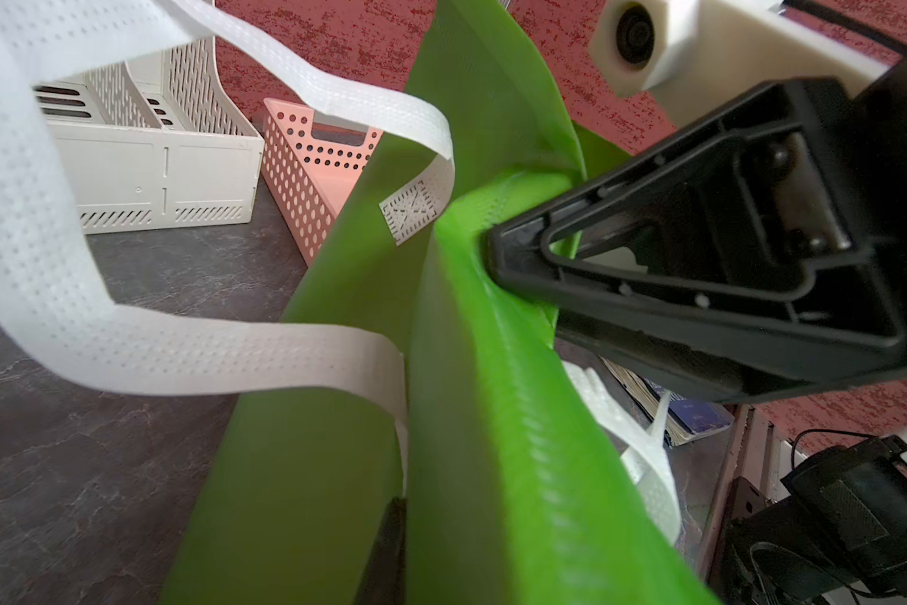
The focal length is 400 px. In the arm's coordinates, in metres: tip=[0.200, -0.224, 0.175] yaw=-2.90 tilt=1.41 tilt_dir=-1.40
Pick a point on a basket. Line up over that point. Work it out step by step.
Basket: pixel (157, 143)
Spot straight below the gripper: below the image
Gap right in the image ≈ -0.186 m
Gap up in the image ≈ 0.271 m
Image right, in the arm's axes = (cos(yaw), sin(yaw)) = (cos(-2.90), sin(-2.90)) = (-0.971, -0.239)
Image up, in the arm's axes = (-sin(yaw), cos(yaw)) = (0.239, -0.971)
Move = gap right × image right + gap up × image up = -0.186 × (-0.971, -0.239) + 0.271 × (0.239, -0.971) = (0.245, -0.219) m
New position = tip + move = (0.200, -0.224) + (0.245, -0.219) = (0.445, -0.443) m
Distance to move = √(0.245² + (-0.219)²) = 0.329 m
Lined up before the move (within 0.02 m)? 0.329 ≥ 0.02, so no
